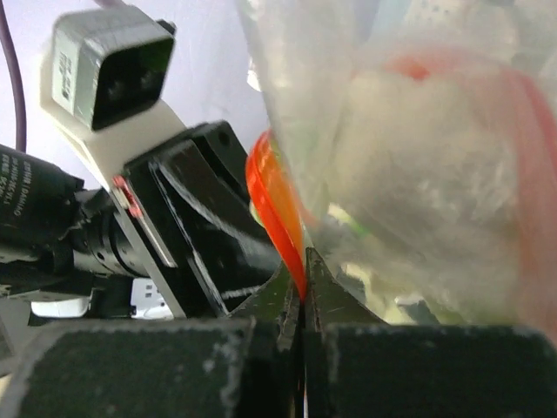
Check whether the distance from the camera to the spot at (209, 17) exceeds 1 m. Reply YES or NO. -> NO
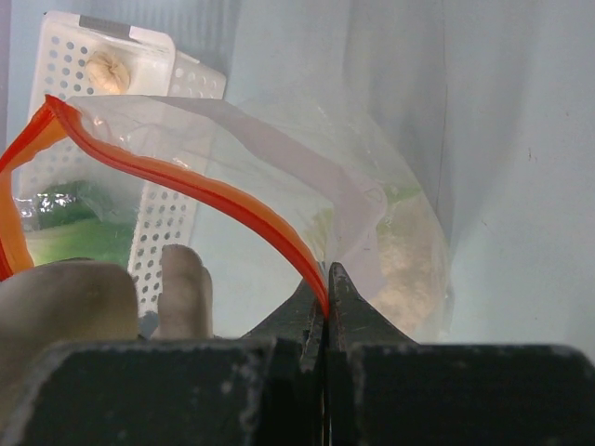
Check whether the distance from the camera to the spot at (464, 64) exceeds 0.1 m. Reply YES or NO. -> YES
